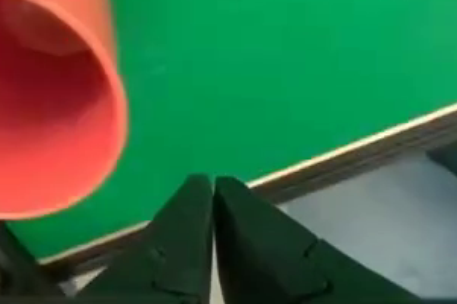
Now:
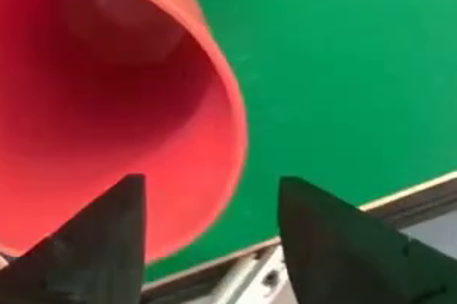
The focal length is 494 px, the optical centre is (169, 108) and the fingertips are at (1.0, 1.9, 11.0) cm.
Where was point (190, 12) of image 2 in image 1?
[93, 25]
